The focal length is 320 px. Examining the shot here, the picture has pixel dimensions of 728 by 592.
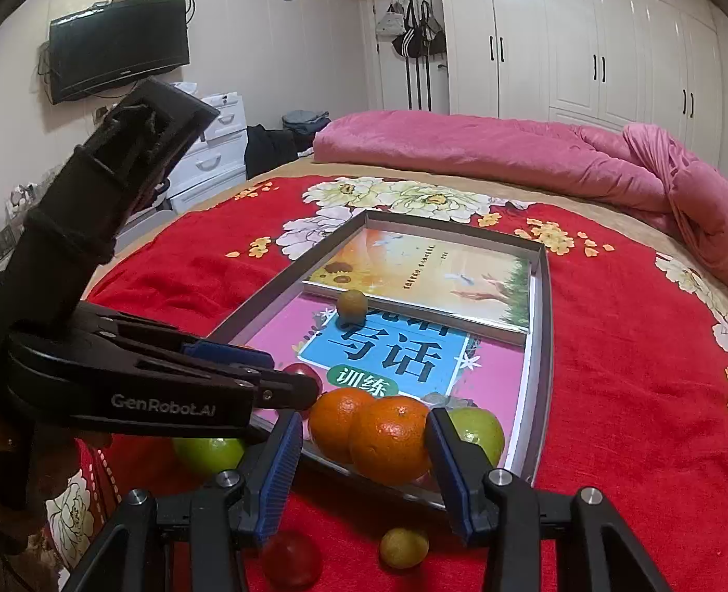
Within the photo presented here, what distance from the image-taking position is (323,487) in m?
0.152

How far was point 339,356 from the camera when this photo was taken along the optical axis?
0.230 metres

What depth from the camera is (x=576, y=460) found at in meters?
0.141

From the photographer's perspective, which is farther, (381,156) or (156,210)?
(156,210)

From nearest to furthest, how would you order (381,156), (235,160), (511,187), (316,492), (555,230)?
(316,492) → (555,230) → (511,187) → (381,156) → (235,160)

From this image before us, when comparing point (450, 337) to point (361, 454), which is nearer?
point (361, 454)

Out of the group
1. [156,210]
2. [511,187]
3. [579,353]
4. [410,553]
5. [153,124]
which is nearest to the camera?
[153,124]

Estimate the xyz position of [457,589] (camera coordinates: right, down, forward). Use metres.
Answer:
(0.045, 0.136, 0.097)

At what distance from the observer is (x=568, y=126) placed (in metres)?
0.887

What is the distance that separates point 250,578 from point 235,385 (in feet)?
0.384

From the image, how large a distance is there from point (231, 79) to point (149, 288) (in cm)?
195.2

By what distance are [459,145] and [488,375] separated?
0.618 metres

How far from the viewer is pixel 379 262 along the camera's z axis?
0.327 m

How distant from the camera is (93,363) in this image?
0.199ft

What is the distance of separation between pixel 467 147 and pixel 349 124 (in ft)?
1.139

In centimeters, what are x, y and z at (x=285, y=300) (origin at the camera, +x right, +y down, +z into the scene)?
(-7.2, 0.4, 28.8)

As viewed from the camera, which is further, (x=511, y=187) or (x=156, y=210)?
(x=156, y=210)

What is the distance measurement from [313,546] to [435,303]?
0.200 m

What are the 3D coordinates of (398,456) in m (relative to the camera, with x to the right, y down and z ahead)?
(0.013, 0.062, 0.112)

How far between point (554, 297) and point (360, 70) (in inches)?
134.91

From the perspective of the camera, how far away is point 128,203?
0.073 m

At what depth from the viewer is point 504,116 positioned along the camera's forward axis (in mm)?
2073

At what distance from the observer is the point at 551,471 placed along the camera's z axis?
0.139 m
